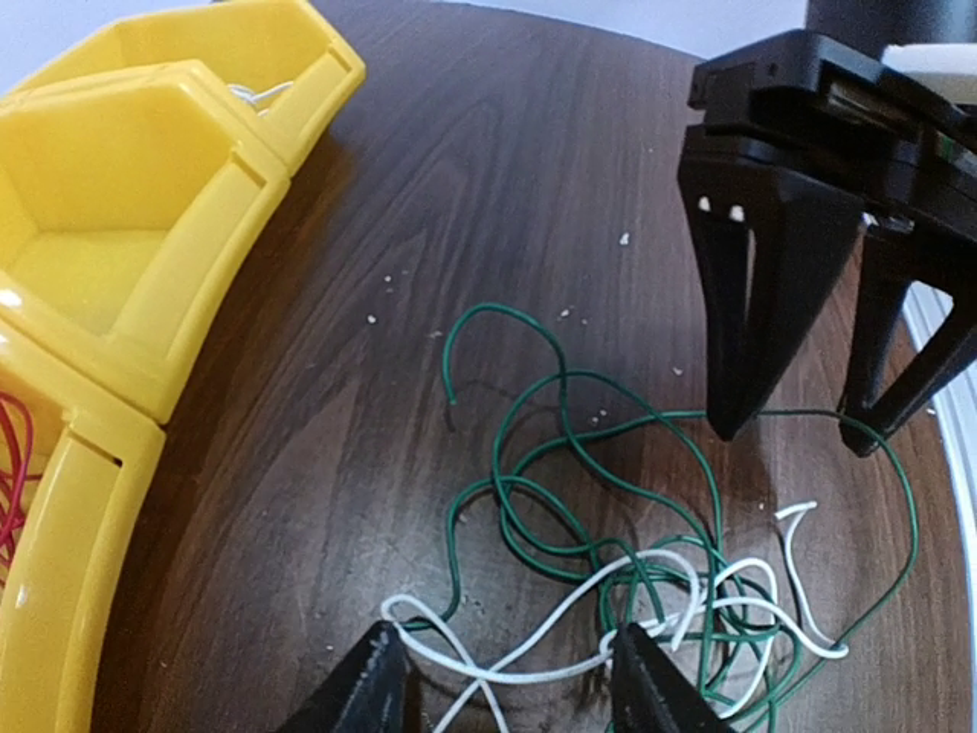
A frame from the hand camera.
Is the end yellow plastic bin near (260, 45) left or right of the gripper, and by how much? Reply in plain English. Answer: The left/right displacement of the end yellow plastic bin near (260, 45) relative to the tool tip is 0.145 meters left.
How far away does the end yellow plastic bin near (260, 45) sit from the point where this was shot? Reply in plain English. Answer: The distance between the lens and the end yellow plastic bin near (260, 45) is 0.234 meters.
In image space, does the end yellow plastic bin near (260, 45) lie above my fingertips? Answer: Yes.
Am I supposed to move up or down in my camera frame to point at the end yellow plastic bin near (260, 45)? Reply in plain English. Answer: To point right at the end yellow plastic bin near (260, 45), the image-frame shift for the gripper is up.
